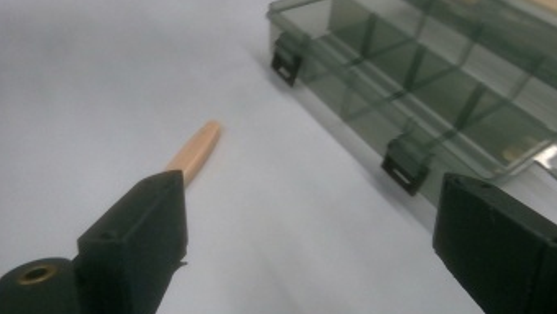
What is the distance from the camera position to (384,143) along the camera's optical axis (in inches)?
8.51

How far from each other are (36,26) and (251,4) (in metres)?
0.19

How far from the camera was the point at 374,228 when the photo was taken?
195 mm

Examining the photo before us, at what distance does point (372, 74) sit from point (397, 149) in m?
0.10

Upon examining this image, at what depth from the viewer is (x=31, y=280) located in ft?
0.20

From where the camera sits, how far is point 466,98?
22.9 centimetres

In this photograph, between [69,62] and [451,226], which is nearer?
[451,226]

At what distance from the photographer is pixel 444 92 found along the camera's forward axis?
24.2cm

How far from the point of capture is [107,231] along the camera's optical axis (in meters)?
0.07

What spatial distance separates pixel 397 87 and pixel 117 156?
204 mm

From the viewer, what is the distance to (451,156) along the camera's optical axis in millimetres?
177

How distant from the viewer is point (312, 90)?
263 mm

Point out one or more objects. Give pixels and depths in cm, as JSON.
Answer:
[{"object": "box", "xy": [454, 76], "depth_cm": 22.9}, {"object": "stick", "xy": [199, 149], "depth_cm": 21.6}]

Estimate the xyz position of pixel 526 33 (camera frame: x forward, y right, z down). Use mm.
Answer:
(322, 224, -111)

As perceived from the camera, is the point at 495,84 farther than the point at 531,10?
No

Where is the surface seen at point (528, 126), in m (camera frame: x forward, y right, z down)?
(0.201, 0.142, -0.017)

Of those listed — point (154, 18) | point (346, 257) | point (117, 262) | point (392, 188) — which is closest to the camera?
point (117, 262)

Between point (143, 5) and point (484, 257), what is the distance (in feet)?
1.17
